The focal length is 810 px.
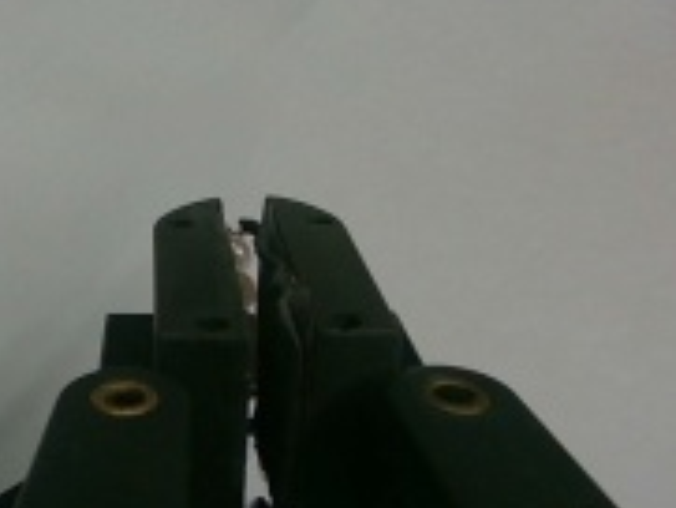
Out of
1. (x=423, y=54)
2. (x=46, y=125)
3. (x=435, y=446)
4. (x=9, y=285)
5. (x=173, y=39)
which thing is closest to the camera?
(x=435, y=446)

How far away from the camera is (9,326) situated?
160 millimetres

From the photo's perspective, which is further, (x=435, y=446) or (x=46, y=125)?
(x=46, y=125)

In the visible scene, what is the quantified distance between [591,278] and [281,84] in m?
0.091

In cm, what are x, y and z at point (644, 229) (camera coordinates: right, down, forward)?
(7.6, -0.6, 22.8)

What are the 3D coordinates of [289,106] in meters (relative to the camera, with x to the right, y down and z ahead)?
(-0.014, -0.039, 0.216)

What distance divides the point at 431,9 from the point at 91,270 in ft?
0.450

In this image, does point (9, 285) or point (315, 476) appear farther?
point (9, 285)

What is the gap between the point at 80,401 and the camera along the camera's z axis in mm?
70

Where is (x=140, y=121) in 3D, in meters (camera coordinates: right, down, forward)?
(-0.050, -0.034, 0.199)

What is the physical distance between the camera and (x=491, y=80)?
24.3 cm

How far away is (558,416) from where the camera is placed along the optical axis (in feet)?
0.625

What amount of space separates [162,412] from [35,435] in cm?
9.4

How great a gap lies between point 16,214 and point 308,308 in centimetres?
11.4

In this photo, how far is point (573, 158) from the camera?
23.5 centimetres

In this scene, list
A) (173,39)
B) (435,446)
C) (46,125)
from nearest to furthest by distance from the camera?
(435,446) < (46,125) < (173,39)

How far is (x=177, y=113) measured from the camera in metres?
0.203

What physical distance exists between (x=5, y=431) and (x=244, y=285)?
7.9cm

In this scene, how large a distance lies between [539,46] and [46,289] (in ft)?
0.542

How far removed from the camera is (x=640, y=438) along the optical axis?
7.64 inches

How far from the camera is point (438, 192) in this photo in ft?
0.705

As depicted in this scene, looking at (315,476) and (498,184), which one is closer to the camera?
(315,476)

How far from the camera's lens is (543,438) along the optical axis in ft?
0.241
